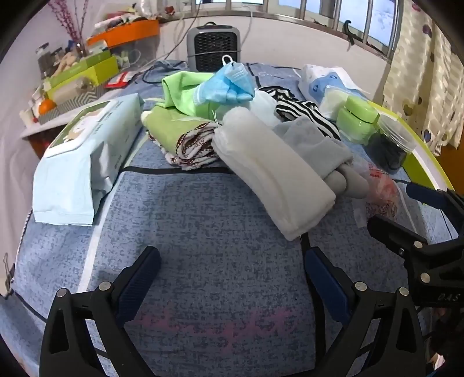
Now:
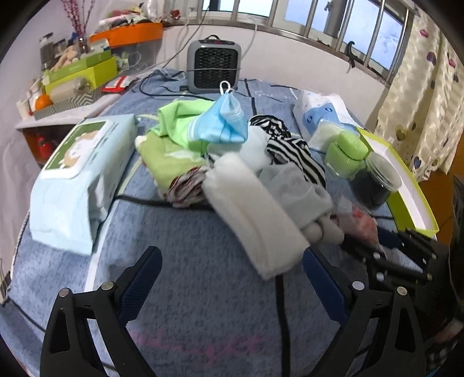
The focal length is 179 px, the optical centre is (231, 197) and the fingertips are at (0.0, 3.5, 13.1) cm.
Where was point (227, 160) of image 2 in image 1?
[236, 112]
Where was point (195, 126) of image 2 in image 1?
[200, 90]
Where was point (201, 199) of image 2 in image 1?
[211, 159]
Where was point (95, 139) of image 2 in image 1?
[99, 115]
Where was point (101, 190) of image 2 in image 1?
[105, 158]
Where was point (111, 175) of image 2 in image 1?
[116, 146]
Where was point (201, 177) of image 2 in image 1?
[210, 135]
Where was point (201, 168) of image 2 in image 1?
[210, 124]
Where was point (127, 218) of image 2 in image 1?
[133, 188]
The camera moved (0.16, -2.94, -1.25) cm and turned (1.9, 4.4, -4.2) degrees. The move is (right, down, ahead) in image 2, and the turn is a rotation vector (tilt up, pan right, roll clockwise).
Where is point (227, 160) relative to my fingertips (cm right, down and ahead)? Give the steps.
Same point in image 1: (236, 112)
Lens distortion: too large to triangulate
Estimated depth: about 14.0 cm
Right of the camera = (x - centre x) * depth / focal length = (227 - 231) * 14.0 / 179 = -0.3 cm
Down from the camera = (y - centre y) * depth / focal length = (160 - 197) * 14.0 / 179 = -2.9 cm
From the fingertips = (right, down, depth) - fingertips = (-0.3, -2.9, 14.0) - (0.0, 3.5, 13.1) = (-0.3, -6.4, 0.9) cm
Between the fingers? no
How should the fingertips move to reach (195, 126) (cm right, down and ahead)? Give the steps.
Same point in image 1: (200, 90)
Lens distortion: too large to triangulate
Estimated depth: about 15.4 cm
Right of the camera: about -3.3 cm
Down from the camera: about -6.6 cm
From the fingertips = (right, down, depth) - fingertips = (-3.3, -6.6, 15.4) - (0.0, 3.5, 13.1) = (-3.3, -10.1, 2.3) cm
Between the fingers? no
